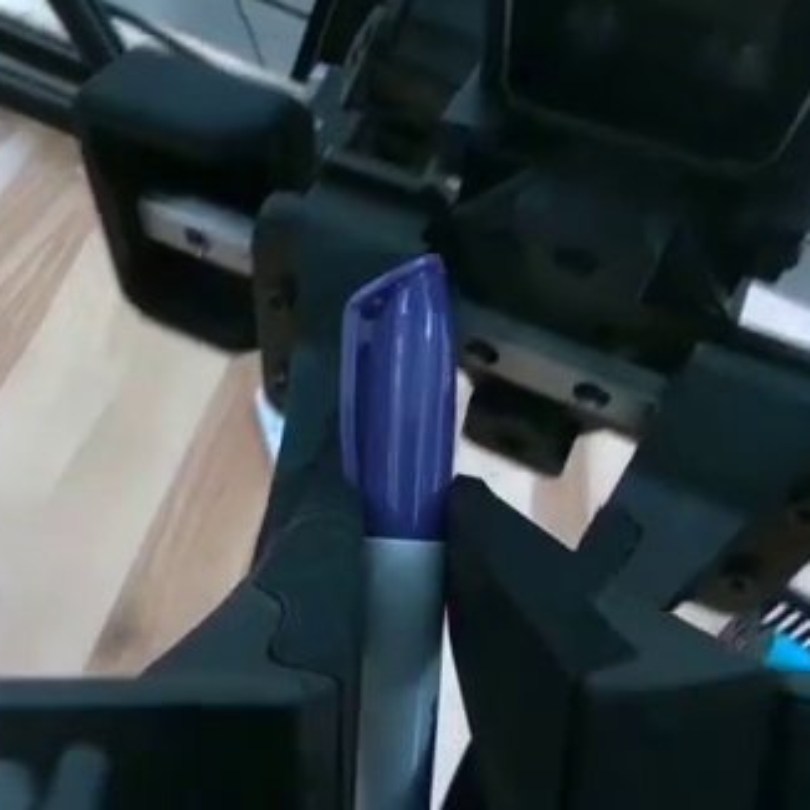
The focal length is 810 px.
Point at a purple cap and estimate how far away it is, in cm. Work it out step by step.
Location: (401, 371)
Endpoints: (397, 269), (397, 537)
Apparent size = 537 − 269 = 268 px
Actual size ≈ 3.5 cm
Depth = focal length × actual size / apparent size = 810 × 3.5 / 268 = 10.6 cm
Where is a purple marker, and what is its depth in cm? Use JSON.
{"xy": [401, 309], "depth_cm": 10.4}
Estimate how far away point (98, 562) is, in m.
0.326
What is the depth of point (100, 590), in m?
0.320
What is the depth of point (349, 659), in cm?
6.3
